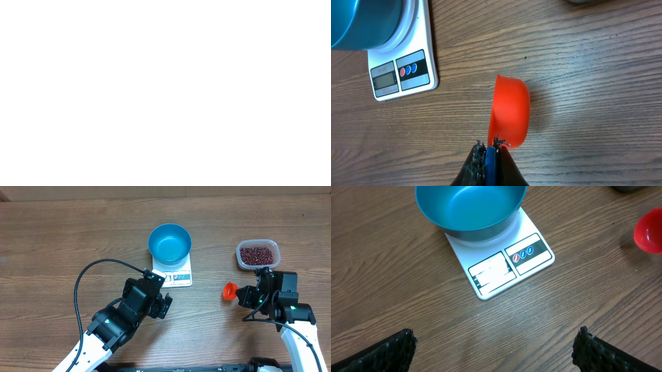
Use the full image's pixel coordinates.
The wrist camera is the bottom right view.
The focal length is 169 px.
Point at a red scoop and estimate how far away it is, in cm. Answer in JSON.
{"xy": [649, 230], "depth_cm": 25.6}
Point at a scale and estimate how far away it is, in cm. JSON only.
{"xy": [509, 266], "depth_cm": 29.2}
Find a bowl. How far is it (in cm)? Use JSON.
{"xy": [469, 206], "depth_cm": 30.7}
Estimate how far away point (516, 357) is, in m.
0.264
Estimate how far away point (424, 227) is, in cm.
35.2
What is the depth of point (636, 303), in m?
0.276
